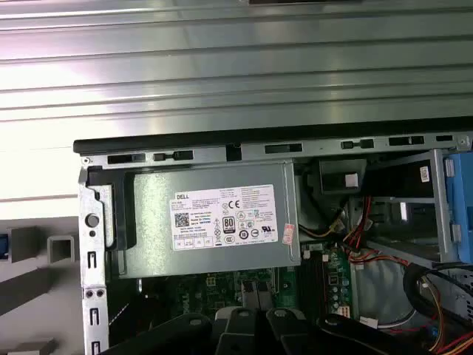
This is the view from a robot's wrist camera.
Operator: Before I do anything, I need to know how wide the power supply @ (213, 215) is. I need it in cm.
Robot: Somewhere near 7.8 cm.
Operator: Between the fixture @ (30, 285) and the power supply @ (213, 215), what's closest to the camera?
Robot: The power supply is nearer the lens.
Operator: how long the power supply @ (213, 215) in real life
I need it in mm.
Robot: Roughly 118 mm at its longest.
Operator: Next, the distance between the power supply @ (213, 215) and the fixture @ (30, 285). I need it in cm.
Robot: Somewhere around 25.9 cm.
